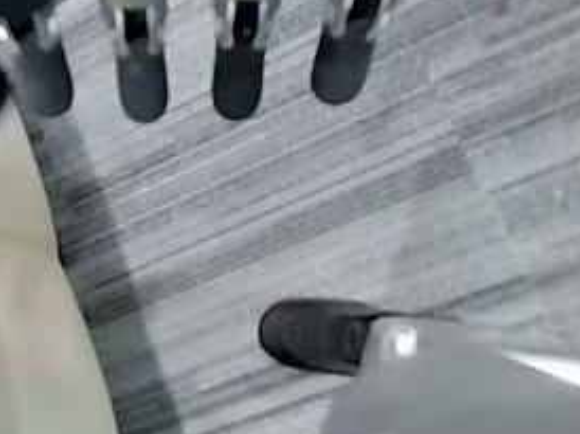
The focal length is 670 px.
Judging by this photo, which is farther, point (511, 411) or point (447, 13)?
point (447, 13)

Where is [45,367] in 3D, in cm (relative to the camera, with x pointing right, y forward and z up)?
(-18.5, 48.7, -11.5)

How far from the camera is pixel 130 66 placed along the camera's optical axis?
0.165m

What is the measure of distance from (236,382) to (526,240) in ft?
0.849

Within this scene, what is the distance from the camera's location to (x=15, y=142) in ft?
1.847

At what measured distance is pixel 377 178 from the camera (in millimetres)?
560

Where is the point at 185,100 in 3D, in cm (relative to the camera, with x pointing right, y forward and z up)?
(-9.5, 59.9, 10.6)

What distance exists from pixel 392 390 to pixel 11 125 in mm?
461

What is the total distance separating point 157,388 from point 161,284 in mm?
93

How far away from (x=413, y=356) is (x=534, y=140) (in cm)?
32.2

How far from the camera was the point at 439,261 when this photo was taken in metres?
0.547

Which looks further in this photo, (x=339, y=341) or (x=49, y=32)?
(x=339, y=341)

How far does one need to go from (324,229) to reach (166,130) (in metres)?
0.171

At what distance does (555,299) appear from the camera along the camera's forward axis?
1.749ft

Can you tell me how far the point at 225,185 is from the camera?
0.585 m

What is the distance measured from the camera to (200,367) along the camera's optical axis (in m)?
0.580

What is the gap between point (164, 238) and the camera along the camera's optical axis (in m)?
0.593

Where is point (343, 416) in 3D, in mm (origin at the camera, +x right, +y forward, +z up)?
(19, 246, -72)

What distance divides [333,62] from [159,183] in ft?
1.496

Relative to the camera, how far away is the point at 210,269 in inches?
22.95
